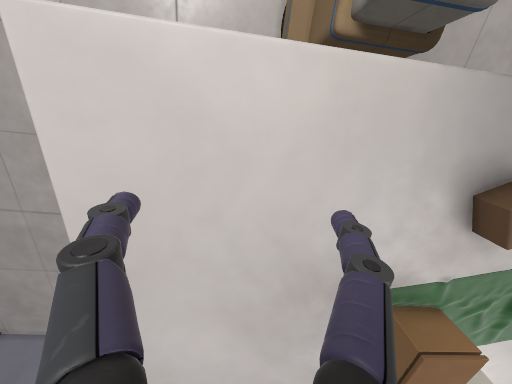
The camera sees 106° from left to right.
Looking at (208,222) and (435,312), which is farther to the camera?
(435,312)

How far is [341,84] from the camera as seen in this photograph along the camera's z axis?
10.96 inches

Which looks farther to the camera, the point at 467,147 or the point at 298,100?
the point at 467,147

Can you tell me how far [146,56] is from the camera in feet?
0.834

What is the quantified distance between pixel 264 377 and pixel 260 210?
55.3 cm

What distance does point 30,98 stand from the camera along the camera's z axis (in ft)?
0.873

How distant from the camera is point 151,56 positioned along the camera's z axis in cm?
25.4

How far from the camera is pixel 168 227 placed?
14.00 inches

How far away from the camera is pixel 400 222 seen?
0.377m

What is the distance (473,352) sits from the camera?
38.7 cm

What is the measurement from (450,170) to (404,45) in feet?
1.576

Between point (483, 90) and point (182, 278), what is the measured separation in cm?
60.8

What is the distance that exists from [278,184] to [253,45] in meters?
0.201

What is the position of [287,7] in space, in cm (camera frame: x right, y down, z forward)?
(13.8, -81.1, 85.0)

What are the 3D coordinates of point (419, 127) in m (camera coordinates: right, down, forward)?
(0.260, -0.103, 0.308)

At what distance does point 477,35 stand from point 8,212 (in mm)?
2868

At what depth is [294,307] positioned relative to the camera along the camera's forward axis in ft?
1.496

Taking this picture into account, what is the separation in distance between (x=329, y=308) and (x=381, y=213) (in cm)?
26.5

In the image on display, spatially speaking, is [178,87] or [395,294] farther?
[395,294]

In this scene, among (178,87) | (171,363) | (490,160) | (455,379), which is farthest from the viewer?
(171,363)

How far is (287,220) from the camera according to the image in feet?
1.189

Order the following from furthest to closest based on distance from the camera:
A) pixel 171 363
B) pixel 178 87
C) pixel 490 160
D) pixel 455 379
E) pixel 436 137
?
pixel 171 363, pixel 455 379, pixel 490 160, pixel 436 137, pixel 178 87

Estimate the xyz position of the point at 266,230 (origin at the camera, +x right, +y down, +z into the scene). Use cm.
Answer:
(2.0, 7.3, 36.9)
